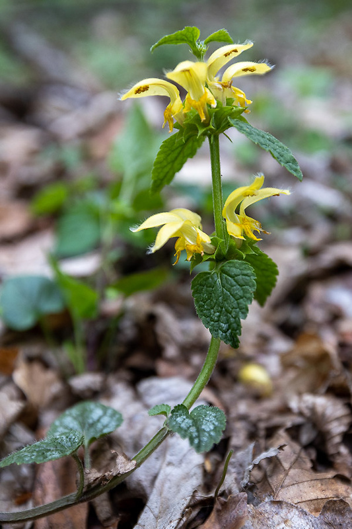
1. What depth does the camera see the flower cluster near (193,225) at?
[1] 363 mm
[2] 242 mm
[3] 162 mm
[2]
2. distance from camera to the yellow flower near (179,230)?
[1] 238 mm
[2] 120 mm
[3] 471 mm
[1]
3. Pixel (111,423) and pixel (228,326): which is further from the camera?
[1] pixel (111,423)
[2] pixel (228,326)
[1]
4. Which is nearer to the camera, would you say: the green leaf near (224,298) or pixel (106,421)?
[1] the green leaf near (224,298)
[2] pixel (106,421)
[1]
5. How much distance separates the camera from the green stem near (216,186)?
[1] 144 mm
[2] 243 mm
[2]
